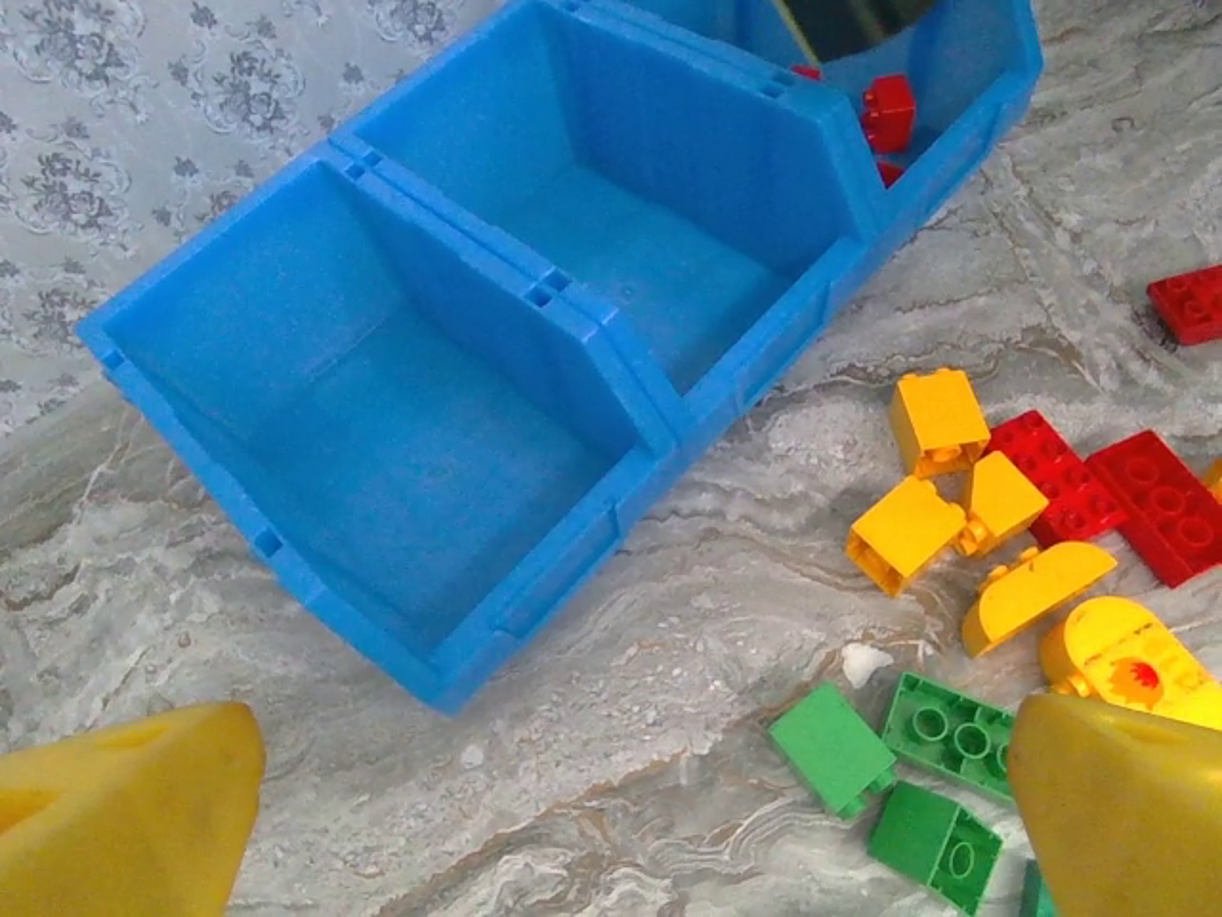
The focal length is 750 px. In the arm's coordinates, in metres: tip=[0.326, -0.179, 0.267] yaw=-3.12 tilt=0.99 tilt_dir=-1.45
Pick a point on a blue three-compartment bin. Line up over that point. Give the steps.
Blue three-compartment bin: at (440, 362)
Where the gripper would land: (725, 855)
Error right in the image ≈ -0.147 m
Error up in the image ≈ 0.257 m
Image right, in the arm's axes = (cos(yaw), sin(yaw)) = (cos(-3.12), sin(-3.12)) = (-1.000, -0.022)
Image up, in the arm's axes = (-sin(yaw), cos(yaw)) = (0.022, -1.000)
Move = error right × image right + error up × image up = -0.147 × (-1.000, -0.022) + 0.257 × (0.022, -1.000) = (0.153, -0.254) m
New position = tip + move = (0.326, -0.179) + (0.153, -0.254) = (0.479, -0.433) m
Distance to move = √(0.153² + (-0.254)²) = 0.297 m
Already lined up (within 0.02 m)? 0.297 ≥ 0.02, so no
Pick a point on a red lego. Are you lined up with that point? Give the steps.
Red lego: at (1083, 511)
Where the gripper would land: (725, 855)
Error right in the image ≈ 0.167 m
Error up in the image ≈ 0.130 m
Image right, in the arm's axes = (cos(yaw), sin(yaw)) = (cos(-3.12), sin(-3.12)) = (-1.000, -0.022)
Image up, in the arm's axes = (-sin(yaw), cos(yaw)) = (0.022, -1.000)
Move = error right × image right + error up × image up = 0.167 × (-1.000, -0.022) + 0.130 × (0.022, -1.000) = (-0.164, -0.134) m
New position = tip + move = (0.326, -0.179) + (-0.164, -0.134) = (0.162, -0.313) m
Distance to move = √((-0.164)² + (-0.134)²) = 0.212 m
Lined up (within 0.02 m)? 0.212 ≥ 0.02, so no
